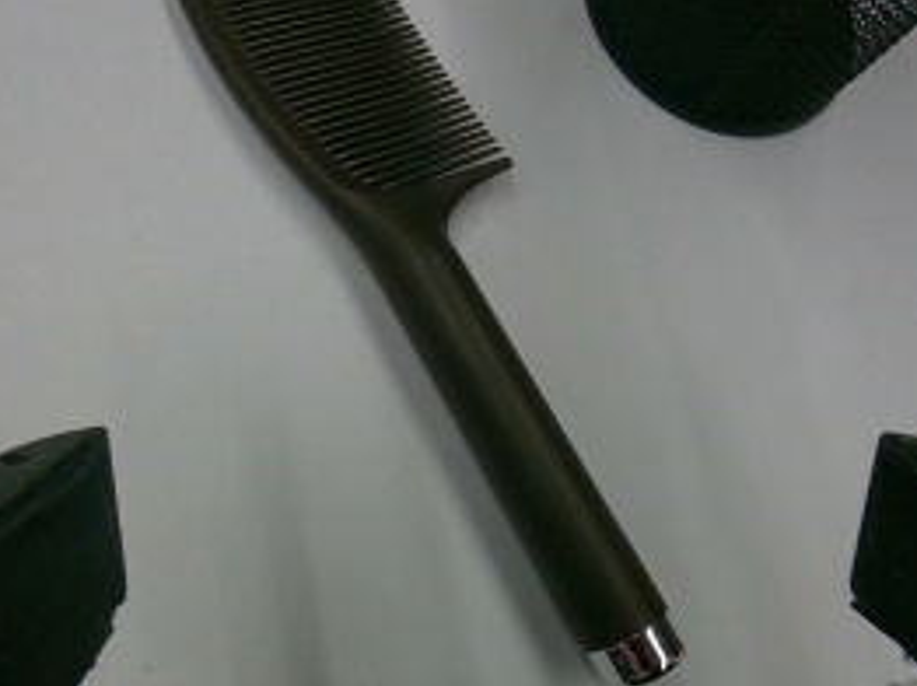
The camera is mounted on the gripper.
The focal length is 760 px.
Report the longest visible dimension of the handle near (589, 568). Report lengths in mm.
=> 104
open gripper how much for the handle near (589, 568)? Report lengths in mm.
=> 17
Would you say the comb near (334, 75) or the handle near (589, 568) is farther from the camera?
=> comb
